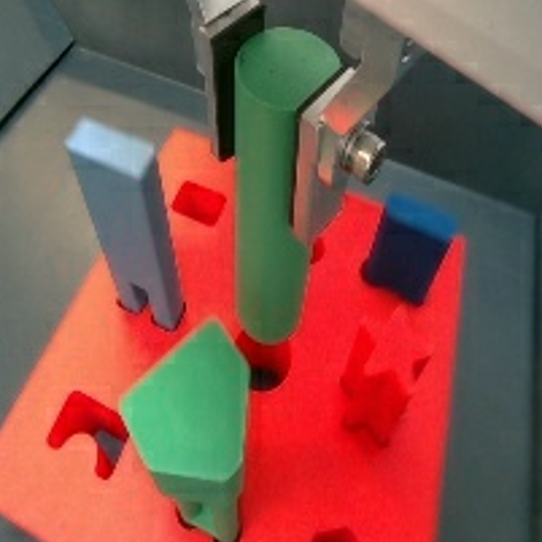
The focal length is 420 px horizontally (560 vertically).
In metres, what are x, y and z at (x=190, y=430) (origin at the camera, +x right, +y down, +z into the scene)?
(-0.025, 0.037, 0.132)

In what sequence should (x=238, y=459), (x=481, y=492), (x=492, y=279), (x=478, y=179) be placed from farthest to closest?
1. (x=478, y=179)
2. (x=492, y=279)
3. (x=481, y=492)
4. (x=238, y=459)

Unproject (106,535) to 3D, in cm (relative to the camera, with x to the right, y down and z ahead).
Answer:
(-8.2, 9.9, 20.8)

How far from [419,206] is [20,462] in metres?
0.24

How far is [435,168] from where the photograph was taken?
39.2 centimetres

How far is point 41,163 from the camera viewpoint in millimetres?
383

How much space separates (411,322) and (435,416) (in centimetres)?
4.7

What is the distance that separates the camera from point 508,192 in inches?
14.93

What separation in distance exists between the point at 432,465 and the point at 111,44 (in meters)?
0.43

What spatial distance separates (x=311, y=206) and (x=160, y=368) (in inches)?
2.52

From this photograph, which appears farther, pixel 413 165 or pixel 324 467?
pixel 413 165

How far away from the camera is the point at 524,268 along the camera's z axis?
13.94 inches

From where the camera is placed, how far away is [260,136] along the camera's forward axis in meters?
0.13

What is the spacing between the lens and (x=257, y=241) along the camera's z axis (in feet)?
0.54

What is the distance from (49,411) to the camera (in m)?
0.23

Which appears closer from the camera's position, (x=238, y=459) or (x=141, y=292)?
(x=238, y=459)

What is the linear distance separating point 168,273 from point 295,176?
0.11 m

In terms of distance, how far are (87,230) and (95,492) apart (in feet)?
0.61

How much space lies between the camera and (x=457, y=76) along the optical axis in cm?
34.3

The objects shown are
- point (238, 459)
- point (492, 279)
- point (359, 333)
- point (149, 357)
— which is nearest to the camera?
point (238, 459)

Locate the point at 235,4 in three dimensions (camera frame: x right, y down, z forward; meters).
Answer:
(-0.012, -0.068, 0.139)

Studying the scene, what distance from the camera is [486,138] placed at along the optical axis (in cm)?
36.1

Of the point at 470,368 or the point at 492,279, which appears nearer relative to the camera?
the point at 470,368
